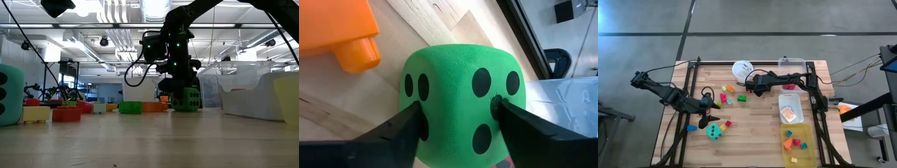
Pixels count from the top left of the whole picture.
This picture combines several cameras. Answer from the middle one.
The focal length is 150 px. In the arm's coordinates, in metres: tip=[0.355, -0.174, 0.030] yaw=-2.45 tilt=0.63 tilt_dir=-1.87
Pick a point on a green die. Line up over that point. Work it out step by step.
Green die: at (462, 101)
Spot straight below the gripper: (462, 109)
Error right in the picture ≈ -0.017 m
Error up in the picture ≈ 0.010 m
Picture right, in the arm's axes = (cos(yaw), sin(yaw)) = (cos(-2.45), sin(-2.45)) = (-0.770, -0.638)
Picture up, in the arm's axes = (-sin(yaw), cos(yaw)) = (0.638, -0.770)
Move = error right · picture right + error up · picture up = -0.017 · (-0.770, -0.638) + 0.010 · (0.638, -0.770) = (0.019, 0.003) m
Goal = tip + move = (0.355, -0.174) + (0.019, 0.003) = (0.374, -0.171) m
Length of the move = √(0.019² + 0.003²) = 0.019 m
Already lined up (within 0.02 m)? 0.019 < 0.02, so yes
